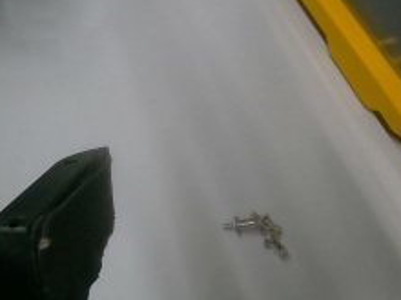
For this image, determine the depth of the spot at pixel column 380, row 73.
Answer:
about 0.228 metres
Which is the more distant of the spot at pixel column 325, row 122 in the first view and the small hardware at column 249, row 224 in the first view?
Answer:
the spot at pixel column 325, row 122 in the first view
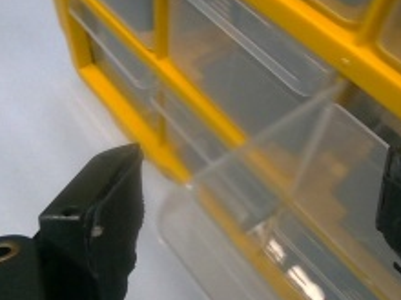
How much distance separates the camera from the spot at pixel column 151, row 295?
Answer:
about 0.291 metres
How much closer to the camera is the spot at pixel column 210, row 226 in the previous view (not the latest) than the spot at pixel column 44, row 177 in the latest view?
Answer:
0.141 metres
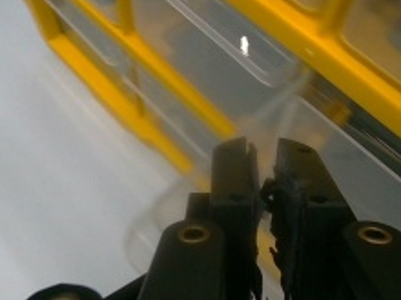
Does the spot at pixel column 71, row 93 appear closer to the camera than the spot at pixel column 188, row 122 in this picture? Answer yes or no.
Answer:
no
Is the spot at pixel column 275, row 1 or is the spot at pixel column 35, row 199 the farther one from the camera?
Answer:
the spot at pixel column 35, row 199
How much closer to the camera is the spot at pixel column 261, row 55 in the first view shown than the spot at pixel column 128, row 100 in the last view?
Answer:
0.077 metres
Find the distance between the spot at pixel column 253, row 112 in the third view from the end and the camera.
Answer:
about 0.241 metres
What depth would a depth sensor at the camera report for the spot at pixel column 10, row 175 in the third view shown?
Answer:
about 0.336 metres
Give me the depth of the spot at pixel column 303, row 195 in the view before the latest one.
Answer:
about 0.197 metres
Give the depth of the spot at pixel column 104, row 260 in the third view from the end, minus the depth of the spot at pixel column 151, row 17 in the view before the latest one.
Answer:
-0.052 metres
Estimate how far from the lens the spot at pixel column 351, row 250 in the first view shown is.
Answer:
about 0.198 metres
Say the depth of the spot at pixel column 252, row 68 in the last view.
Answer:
about 0.154 metres
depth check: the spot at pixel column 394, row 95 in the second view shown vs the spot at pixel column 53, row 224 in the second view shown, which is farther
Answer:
the spot at pixel column 394, row 95 in the second view shown
